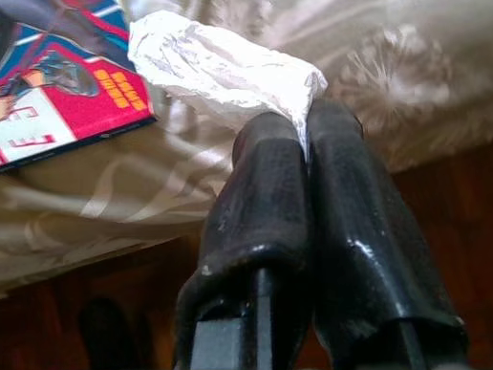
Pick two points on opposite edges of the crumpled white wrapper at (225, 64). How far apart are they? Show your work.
Real span ≈ 2.4 cm
Endpoints: (207, 114), (237, 35)
Apparent span = √((237 - 207)² + (114 - 35)²) = 85 px
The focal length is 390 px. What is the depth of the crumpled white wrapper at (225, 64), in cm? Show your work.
Depth = focal length × real span / apparent span = 390 × 2.4 / 85 = 11.0 cm
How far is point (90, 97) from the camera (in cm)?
23.7
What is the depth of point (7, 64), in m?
0.235
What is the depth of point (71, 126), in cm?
23.8
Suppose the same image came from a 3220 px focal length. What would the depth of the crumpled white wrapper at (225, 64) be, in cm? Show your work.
Depth = focal length × real span / apparent span = 3220 × 2.4 / 85 = 90.9 cm
